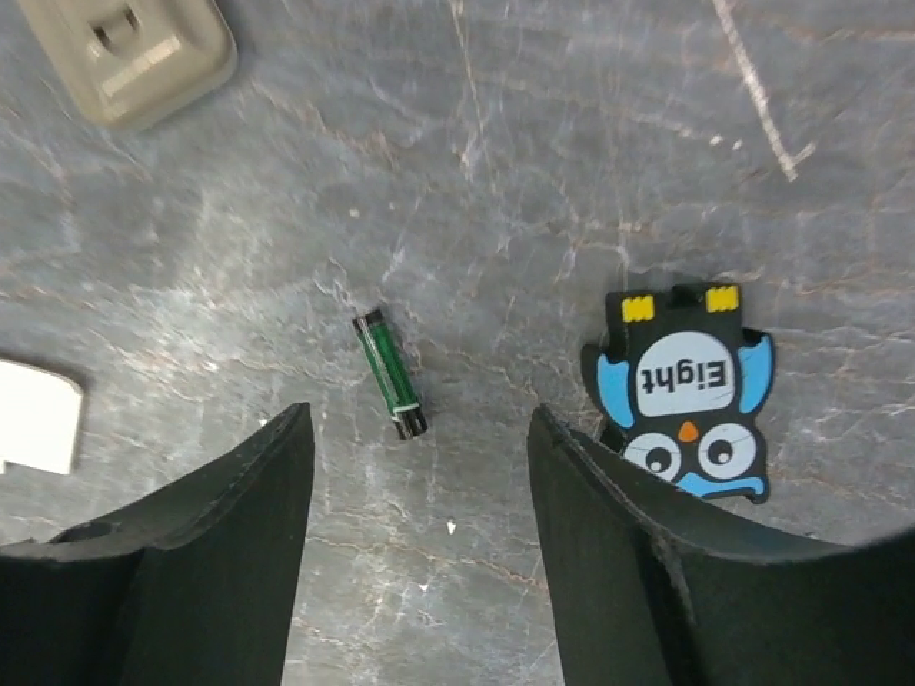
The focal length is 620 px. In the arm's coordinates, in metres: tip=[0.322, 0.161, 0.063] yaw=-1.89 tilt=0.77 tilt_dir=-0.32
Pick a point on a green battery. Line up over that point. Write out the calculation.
Green battery: at (373, 329)
Spot straight below the gripper: (422, 377)
Offset right in the image ≈ -0.015 m
Offset up in the image ≈ 0.016 m
Image right, in the arm's axes = (cos(yaw), sin(yaw)) = (cos(-1.89), sin(-1.89)) = (-0.314, -0.949)
Image up, in the arm's axes = (-sin(yaw), cos(yaw)) = (0.949, -0.314)
Move = offset right · image right + offset up · image up = -0.015 · (-0.314, -0.949) + 0.016 · (0.949, -0.314) = (0.020, 0.009) m
Target = tip + move = (0.322, 0.161) + (0.020, 0.009) = (0.342, 0.170) m
Distance to move = √(0.020² + 0.009²) = 0.022 m
Lined up to begin with (within 0.02 m)? 0.022 ≥ 0.02, so no
